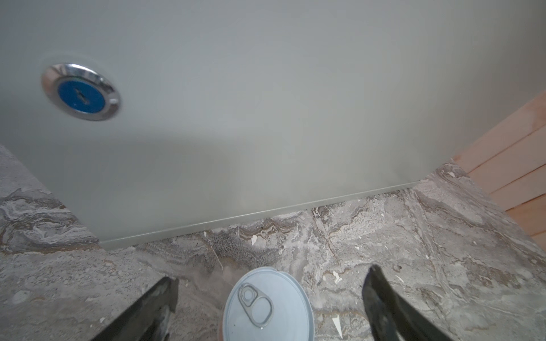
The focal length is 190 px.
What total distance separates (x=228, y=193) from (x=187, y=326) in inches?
4.92

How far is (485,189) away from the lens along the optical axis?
1.766ft

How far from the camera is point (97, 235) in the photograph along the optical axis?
0.583ft

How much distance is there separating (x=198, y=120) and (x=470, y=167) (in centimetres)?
78.3

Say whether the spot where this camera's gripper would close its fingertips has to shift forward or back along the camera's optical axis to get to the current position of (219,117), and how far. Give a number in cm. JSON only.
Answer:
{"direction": "forward", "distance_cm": 2.9}

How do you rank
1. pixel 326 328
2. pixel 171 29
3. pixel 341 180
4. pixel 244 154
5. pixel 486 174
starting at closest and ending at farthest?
pixel 171 29
pixel 244 154
pixel 326 328
pixel 341 180
pixel 486 174

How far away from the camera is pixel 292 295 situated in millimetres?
169

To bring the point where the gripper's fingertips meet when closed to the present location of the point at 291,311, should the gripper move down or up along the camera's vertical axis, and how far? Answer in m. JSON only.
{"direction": "down", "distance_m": 0.056}

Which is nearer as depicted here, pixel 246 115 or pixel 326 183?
pixel 246 115

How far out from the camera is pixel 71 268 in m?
0.186

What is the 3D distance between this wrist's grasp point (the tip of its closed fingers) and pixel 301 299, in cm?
9.6

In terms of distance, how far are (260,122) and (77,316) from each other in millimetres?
225

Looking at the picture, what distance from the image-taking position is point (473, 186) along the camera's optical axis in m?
0.482

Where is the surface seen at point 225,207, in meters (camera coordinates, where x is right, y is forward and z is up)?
(-0.047, 0.216, -0.034)

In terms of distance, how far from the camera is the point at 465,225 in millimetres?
384

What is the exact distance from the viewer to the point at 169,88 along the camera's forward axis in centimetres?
10.0

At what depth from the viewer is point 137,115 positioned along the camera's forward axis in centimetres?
10.5

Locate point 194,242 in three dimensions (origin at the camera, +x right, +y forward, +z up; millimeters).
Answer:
(-87, 230, -75)

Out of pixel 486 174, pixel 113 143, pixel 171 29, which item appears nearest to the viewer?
pixel 171 29

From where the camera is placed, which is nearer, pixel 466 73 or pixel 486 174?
pixel 466 73

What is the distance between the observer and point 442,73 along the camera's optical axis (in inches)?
6.27

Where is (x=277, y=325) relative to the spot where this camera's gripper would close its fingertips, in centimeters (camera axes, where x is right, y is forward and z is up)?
(0.9, 6.0, -6.2)

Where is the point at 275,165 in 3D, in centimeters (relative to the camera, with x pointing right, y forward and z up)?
(0.7, 18.4, 0.9)

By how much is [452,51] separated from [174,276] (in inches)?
12.20

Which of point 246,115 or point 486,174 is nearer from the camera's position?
point 246,115

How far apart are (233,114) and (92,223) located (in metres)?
0.153

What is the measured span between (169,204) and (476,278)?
1.556ft
